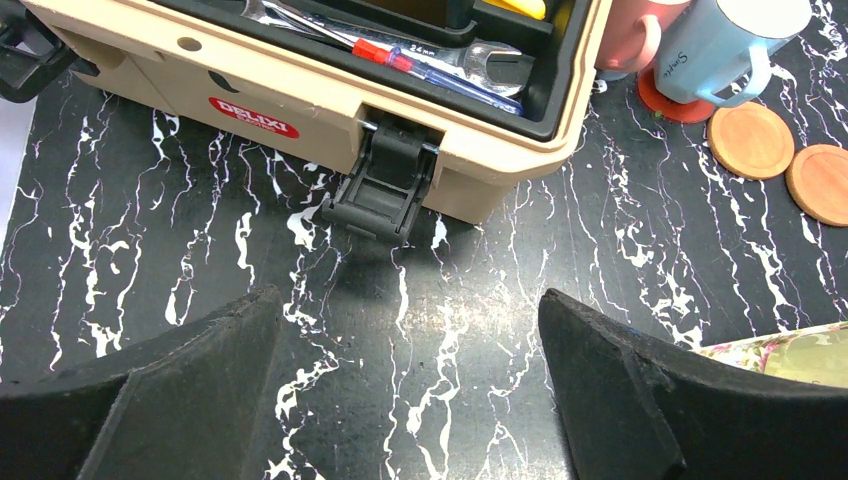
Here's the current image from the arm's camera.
**The blue cup at pixel (719, 44) is where the toolbox at pixel (428, 149) has to end up. Which way does it move, left or right?**
right

**Relative to the pink cup at pixel (616, 57), where is the toolbox at pixel (428, 149) along the camera's left/right, up/down and forward/back axes? Use meters.**
left by 0.187, down by 0.126, back by 0.163

**Compared to the blue cup at pixel (719, 44), is the toolbox at pixel (428, 149) down or up on screen?**
down

**If a person carried the toolbox at pixel (428, 149) to the blue cup at pixel (719, 44), would they be moving it farther from the camera or closer to the camera?**
farther

